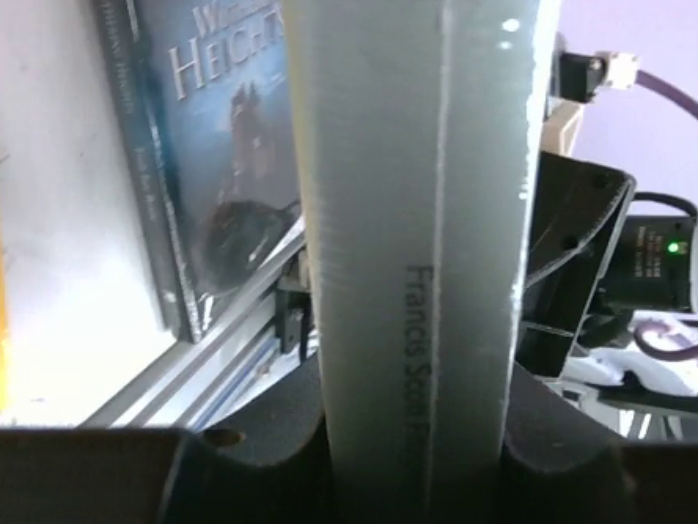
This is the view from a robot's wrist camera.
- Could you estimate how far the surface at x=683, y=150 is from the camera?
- 70.9 cm
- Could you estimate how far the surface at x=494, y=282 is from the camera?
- 6.1 cm
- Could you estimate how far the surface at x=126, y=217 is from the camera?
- 30.4 cm
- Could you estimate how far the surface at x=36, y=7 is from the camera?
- 23.1 cm
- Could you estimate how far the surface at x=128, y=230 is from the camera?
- 30.6 cm
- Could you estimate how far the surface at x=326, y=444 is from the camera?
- 7.7 cm
